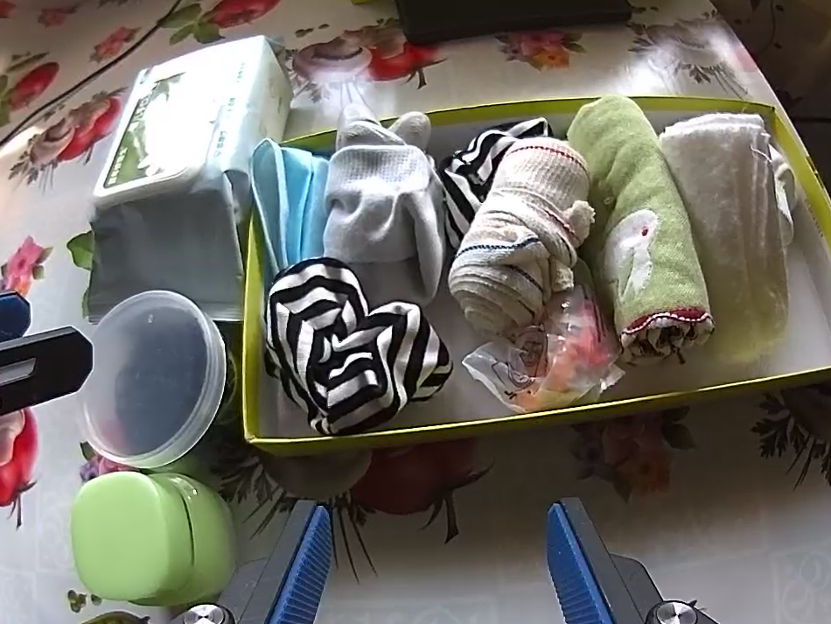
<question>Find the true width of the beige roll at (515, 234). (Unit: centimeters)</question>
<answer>4.3 cm.</answer>
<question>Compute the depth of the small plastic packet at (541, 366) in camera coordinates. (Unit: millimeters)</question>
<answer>198 mm.</answer>
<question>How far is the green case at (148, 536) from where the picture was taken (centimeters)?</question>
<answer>16.6 cm.</answer>
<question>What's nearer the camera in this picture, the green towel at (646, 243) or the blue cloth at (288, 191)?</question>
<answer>The green towel.</answer>
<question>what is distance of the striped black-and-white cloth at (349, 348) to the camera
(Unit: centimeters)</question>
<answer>19.8 cm.</answer>
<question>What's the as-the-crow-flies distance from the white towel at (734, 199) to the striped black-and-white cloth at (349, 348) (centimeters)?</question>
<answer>16.3 cm.</answer>
